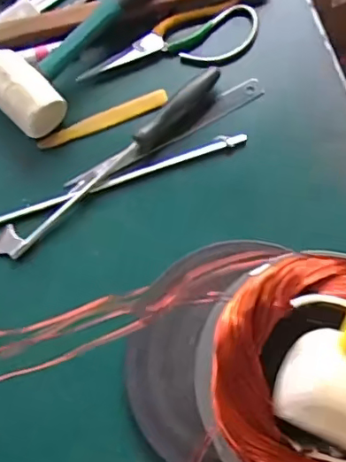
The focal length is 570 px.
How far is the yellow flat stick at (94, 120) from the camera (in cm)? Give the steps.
Edge pixels: (37, 146), (167, 95)
Actual size ≈ 13.3 cm
Apparent size = √((167 - 37)² + (146 - 95)²) = 140 px
Distance = focal length · actual size / apparent size = 570 · 13.3 / 140 = 54.1 cm
